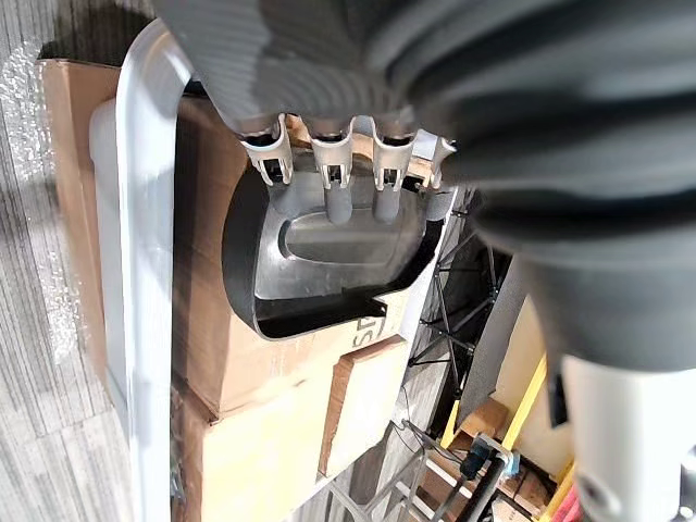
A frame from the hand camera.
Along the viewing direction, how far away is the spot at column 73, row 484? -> about 697 millimeters
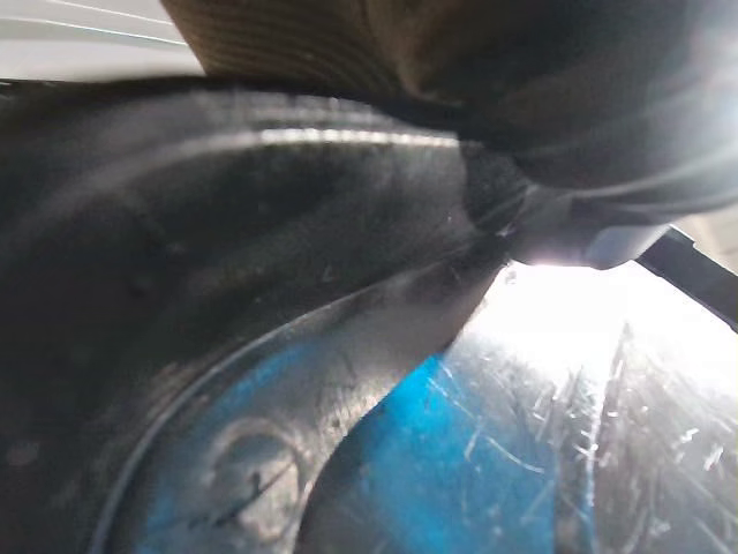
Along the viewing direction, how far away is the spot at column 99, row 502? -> about 61 millimeters
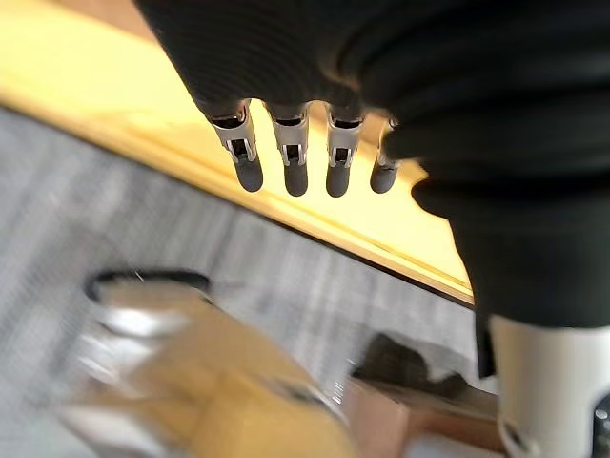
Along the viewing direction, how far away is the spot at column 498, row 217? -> about 70 millimeters
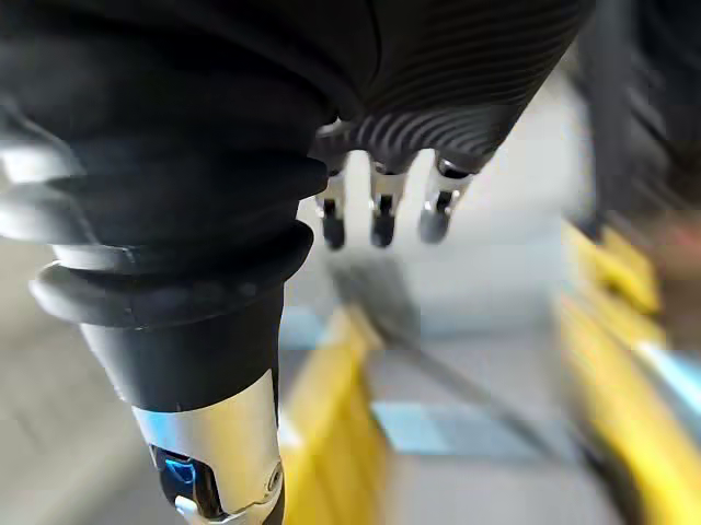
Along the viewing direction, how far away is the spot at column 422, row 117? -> about 125 millimeters
